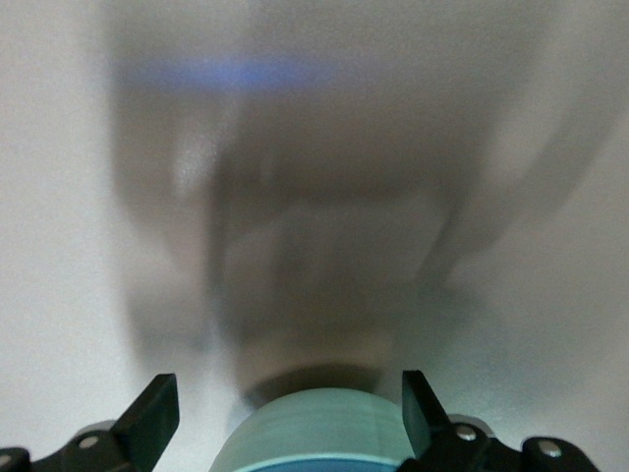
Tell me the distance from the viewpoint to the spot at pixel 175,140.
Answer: 11.8 centimeters
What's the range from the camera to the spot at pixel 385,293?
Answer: 15.9 centimeters
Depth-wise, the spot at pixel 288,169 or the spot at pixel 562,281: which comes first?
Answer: the spot at pixel 288,169
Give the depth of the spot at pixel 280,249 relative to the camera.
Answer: 14.4 centimeters
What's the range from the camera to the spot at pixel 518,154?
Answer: 12.5 centimeters
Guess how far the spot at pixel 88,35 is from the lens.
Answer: 10.0 centimeters
